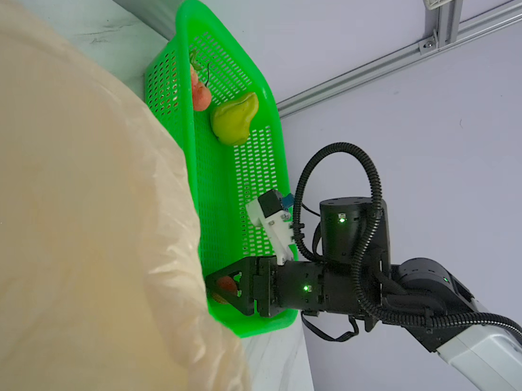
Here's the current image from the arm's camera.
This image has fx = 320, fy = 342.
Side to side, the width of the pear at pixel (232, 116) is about 7.5 centimeters.
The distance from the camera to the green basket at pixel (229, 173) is 55.7 centimeters.
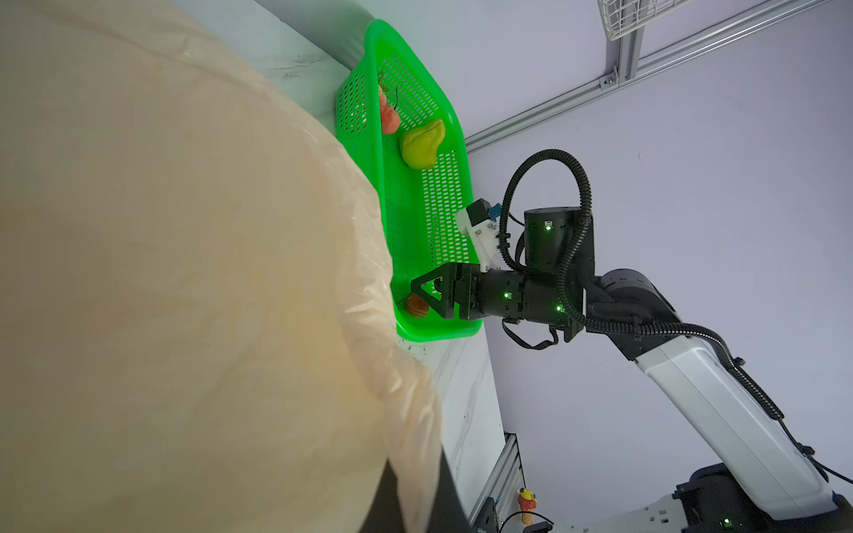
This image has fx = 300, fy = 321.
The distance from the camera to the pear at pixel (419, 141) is 50.0 centimeters.
